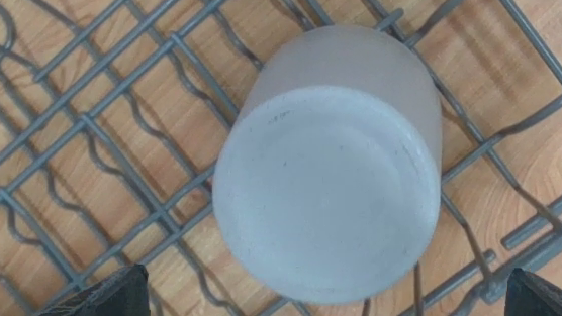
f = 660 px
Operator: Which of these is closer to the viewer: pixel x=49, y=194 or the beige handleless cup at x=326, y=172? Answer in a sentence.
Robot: It's the beige handleless cup at x=326, y=172.
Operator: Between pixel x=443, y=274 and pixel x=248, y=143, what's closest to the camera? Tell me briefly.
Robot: Should be pixel x=248, y=143.
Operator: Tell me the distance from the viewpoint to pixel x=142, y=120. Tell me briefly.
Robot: Roughly 31.2 centimeters from the viewpoint.
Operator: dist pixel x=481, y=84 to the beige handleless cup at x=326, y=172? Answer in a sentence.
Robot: My estimate is 14.5 centimeters.
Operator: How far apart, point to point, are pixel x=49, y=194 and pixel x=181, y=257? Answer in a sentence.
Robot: The distance is about 7.4 centimeters.
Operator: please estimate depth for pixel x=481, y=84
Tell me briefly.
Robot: About 29.7 centimeters from the camera.
